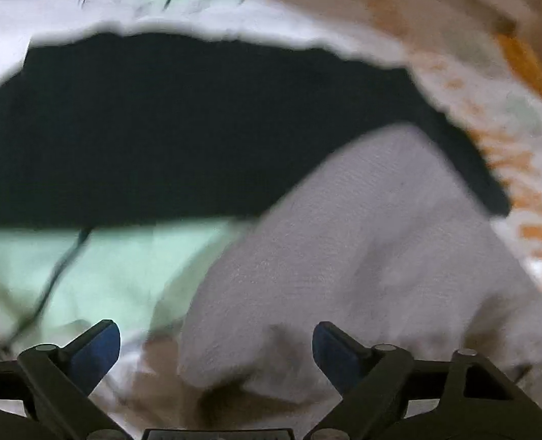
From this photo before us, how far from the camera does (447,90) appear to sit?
488 millimetres

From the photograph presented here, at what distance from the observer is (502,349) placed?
0.564 feet

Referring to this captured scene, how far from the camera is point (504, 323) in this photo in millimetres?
181

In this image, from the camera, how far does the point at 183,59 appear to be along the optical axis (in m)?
0.287

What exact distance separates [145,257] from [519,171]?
0.421m

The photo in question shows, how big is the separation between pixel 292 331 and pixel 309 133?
0.166 meters

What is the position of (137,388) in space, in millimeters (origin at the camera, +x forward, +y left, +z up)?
(141, 55, -72)

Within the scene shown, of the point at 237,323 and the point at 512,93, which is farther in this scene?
the point at 512,93

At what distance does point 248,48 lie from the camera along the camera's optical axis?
0.325m

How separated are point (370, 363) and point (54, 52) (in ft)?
1.073

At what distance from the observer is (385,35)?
59.2cm

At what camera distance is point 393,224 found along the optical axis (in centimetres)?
21.1

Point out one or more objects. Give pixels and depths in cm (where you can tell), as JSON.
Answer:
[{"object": "side rail", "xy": [527, 8]}, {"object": "grey knit hooded sweater", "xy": [374, 247], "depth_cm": 19.7}]

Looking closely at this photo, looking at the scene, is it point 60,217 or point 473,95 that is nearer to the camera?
point 60,217

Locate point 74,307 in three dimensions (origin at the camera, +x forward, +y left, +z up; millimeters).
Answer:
(160, 93, -41)

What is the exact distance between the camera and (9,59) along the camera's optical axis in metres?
0.280

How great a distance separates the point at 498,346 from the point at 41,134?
0.308 meters

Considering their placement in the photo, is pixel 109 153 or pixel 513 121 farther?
pixel 513 121
